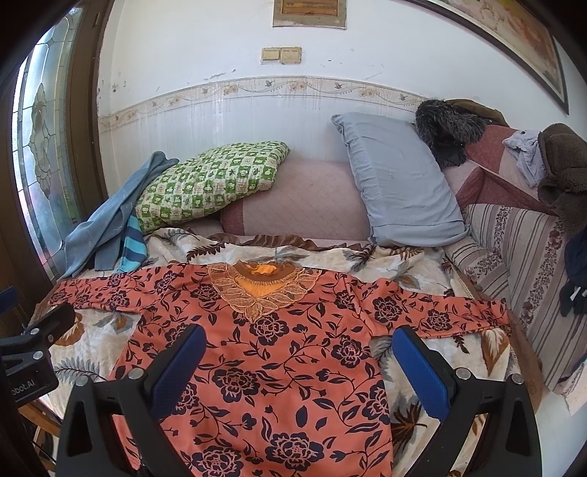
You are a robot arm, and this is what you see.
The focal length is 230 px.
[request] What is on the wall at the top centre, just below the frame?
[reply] A pair of switch plates
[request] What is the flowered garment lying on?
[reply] A leaf-patterned cloth
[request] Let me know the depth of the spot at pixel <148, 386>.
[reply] About 0.059m.
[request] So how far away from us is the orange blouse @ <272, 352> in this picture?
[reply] About 0.370m.
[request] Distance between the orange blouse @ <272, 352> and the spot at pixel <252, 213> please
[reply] About 0.507m.
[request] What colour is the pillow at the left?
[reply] The pillow at the left is green and white.
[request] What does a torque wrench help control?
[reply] How tightly a bolt is turned
